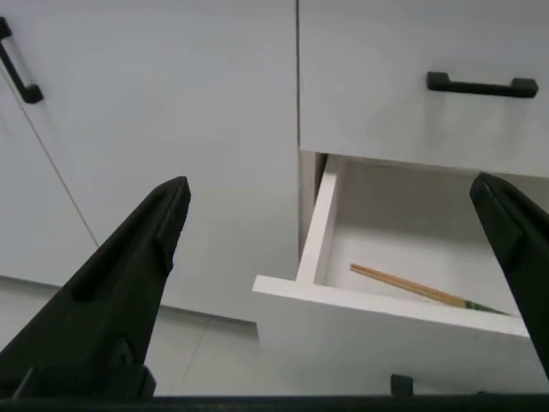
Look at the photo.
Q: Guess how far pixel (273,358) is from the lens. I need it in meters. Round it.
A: Around 0.37 m.
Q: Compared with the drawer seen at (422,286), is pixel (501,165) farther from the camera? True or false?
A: false
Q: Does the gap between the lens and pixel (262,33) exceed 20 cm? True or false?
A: true
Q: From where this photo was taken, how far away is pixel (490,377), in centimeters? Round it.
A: That's 31 cm.
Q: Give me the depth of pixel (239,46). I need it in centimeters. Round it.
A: 40 cm from the camera.
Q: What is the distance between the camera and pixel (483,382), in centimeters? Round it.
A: About 32 cm.
